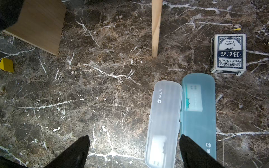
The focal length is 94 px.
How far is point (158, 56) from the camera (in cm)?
29.3
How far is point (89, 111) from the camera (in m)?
0.32
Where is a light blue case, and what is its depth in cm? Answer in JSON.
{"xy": [199, 107], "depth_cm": 23.8}
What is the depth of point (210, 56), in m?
0.26
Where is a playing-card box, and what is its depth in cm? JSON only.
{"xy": [228, 54], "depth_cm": 23.7}
